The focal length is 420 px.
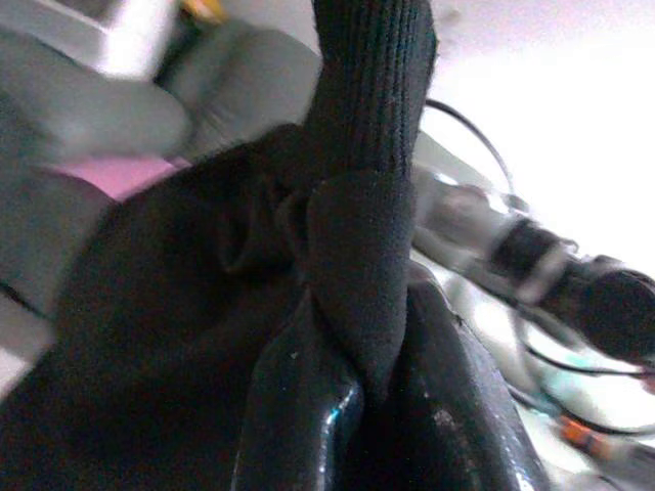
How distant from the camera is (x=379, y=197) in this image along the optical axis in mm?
62

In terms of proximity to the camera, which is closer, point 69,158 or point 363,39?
point 363,39

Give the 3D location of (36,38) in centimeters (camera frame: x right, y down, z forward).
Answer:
(-67.0, -46.8, 92.3)

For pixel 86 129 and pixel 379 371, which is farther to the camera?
pixel 86 129

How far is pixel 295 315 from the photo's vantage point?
0.065m

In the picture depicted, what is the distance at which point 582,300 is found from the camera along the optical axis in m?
0.284

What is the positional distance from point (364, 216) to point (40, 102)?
1040 millimetres

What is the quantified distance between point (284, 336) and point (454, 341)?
26 millimetres

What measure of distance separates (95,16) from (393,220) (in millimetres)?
1164

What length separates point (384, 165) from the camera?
6.5 cm

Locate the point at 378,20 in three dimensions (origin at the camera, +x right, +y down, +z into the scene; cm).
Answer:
(0.7, -3.6, 6.6)

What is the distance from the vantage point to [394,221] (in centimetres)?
6.2

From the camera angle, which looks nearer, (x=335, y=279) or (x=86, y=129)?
(x=335, y=279)

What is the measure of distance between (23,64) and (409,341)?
111.9cm

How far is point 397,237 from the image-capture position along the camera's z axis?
6.2cm

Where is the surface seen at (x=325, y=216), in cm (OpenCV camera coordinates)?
(-0.1, -0.4, 6.5)

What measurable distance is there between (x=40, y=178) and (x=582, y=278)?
99.7cm

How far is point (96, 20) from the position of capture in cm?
93.6

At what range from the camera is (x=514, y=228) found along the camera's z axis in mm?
309

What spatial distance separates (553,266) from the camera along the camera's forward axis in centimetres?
29.8
